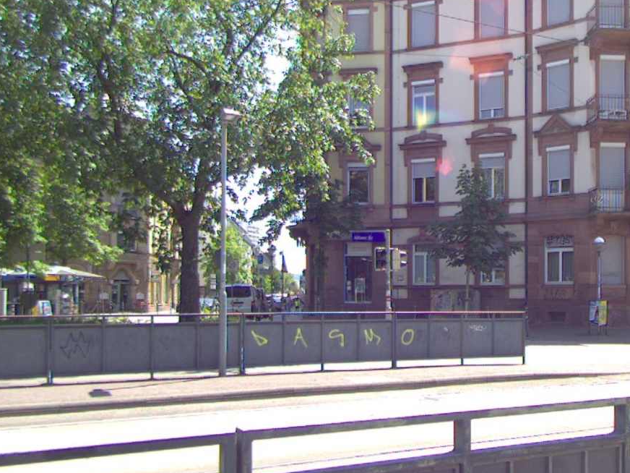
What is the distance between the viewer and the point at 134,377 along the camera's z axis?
35.8 feet

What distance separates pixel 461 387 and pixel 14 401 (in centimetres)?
605

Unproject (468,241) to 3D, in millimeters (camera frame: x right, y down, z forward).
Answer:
(5970, 194, 27090)

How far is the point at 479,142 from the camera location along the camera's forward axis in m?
32.3

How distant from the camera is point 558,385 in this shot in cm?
1060

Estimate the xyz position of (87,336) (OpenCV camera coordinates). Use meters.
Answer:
(-3.35, 1.45, 11.07)

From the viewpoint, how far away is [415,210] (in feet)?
111

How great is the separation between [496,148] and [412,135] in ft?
13.7

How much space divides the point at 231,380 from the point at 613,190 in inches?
933

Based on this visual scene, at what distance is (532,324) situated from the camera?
90.0 feet

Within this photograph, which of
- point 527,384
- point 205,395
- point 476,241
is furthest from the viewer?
point 476,241

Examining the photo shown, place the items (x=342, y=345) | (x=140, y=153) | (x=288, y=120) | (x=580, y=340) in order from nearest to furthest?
1. (x=342, y=345)
2. (x=288, y=120)
3. (x=140, y=153)
4. (x=580, y=340)

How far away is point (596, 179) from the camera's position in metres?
29.3

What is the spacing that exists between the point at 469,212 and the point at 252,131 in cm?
1252

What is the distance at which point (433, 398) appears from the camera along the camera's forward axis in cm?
944

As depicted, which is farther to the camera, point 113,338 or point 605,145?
point 605,145

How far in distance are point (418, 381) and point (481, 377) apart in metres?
1.26

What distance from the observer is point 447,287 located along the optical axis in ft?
105

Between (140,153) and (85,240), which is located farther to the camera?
(85,240)

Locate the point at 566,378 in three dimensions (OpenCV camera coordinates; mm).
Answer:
(4234, 2292, 11468)

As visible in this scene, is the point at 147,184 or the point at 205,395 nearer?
the point at 205,395

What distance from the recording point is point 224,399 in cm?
950

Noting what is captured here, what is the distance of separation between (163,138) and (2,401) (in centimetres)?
1378
